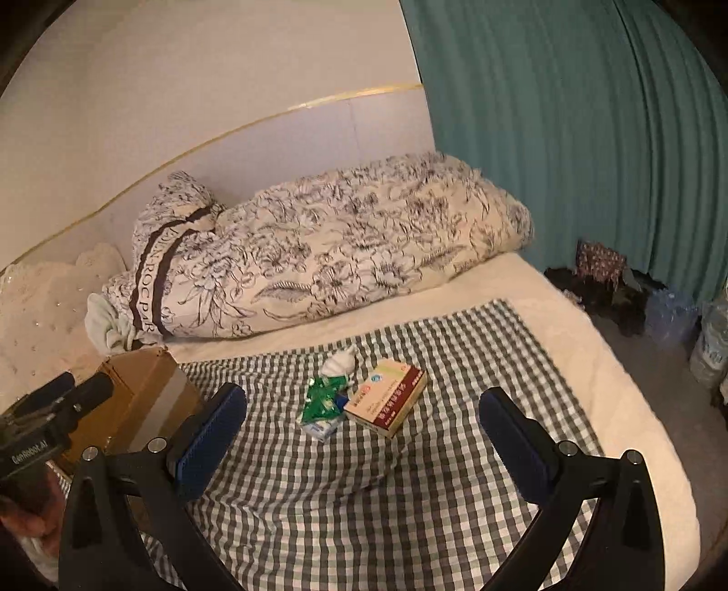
* **the point at [261, 145] distance from lens:** 1.07 m
* **closer to viewer the point at [388, 509] vs the point at [366, 138]:** The point at [388, 509]
* **real distance the point at [479, 489] to the point at [427, 122]:** 1.28 m
* **the point at [479, 489] compared to the point at [427, 122], nearer:** The point at [479, 489]
* **estimated 3D distance, the point at [171, 284] to the point at [261, 145]:** 0.84 m
* **depth of the point at [313, 162]:** 1.12 m
* **the point at [171, 284] z distance from camera:** 0.57 m
